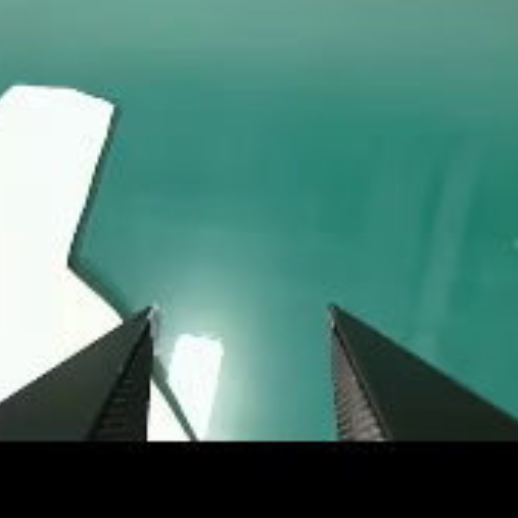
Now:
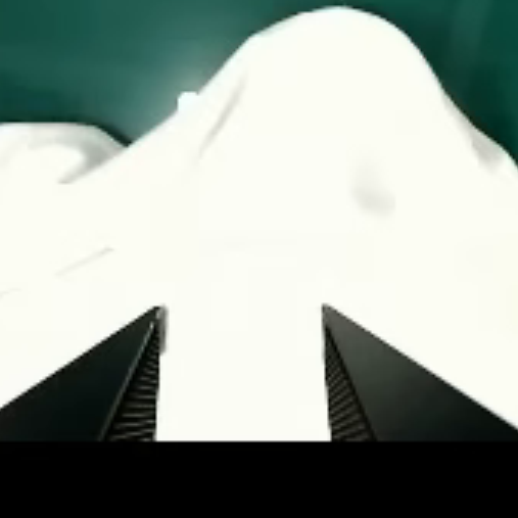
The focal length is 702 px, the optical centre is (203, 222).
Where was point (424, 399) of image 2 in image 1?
on the gripper
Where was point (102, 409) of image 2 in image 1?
on the gripper
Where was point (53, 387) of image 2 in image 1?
on the gripper
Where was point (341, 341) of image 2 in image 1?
on the gripper
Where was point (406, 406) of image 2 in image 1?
on the gripper
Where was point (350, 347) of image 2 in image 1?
on the gripper
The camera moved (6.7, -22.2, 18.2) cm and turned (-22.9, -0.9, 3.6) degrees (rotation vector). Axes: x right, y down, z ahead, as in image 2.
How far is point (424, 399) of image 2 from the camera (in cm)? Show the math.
In image 1: it moves with the camera, so can't triangulate
Depth ≈ 11.8 cm
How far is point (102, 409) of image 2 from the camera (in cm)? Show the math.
In image 1: it moves with the camera, so can't triangulate
Depth ≈ 11.8 cm
